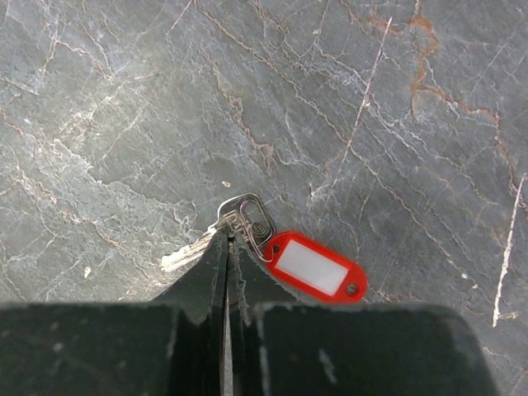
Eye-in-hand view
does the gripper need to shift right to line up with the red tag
yes
